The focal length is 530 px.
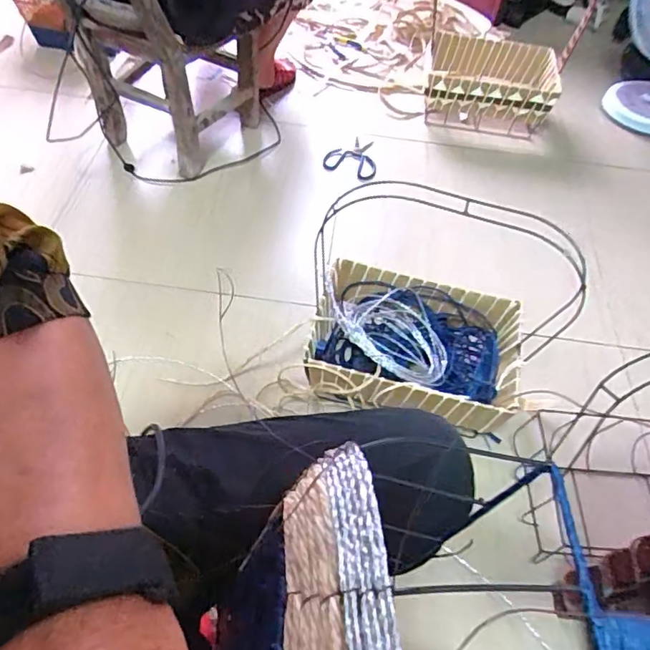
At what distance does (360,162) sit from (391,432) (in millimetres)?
1008

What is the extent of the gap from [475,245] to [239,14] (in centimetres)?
64.5

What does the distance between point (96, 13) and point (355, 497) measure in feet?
3.652

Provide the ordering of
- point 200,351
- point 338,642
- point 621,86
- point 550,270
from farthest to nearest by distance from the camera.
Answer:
point 621,86
point 200,351
point 550,270
point 338,642

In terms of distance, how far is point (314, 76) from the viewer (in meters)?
1.537

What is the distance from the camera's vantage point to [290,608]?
0.732ft

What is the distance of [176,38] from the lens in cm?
101.7

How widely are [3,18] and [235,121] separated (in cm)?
79.6

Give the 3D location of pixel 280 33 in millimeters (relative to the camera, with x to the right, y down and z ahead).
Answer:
(-111, -722, 1304)

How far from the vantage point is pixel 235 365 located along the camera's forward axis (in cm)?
95.4

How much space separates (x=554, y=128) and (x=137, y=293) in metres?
1.193

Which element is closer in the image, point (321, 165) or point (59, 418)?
point (59, 418)

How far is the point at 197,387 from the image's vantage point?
936 mm

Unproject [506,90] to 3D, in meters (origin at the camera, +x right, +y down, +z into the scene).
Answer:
(0.463, -0.598, 1.345)

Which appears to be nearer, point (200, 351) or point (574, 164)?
point (200, 351)

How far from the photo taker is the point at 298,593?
0.224 meters

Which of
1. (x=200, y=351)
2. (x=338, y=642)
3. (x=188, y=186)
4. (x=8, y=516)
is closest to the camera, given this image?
(x=8, y=516)

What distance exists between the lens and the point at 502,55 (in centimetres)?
150.2

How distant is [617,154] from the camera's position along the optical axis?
1.417 m

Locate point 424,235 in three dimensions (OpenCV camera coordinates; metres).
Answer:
(0.167, -0.151, 0.888)

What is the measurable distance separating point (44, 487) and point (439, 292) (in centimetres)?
81.7

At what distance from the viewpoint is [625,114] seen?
5.275 ft

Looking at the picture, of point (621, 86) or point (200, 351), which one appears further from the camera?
point (621, 86)
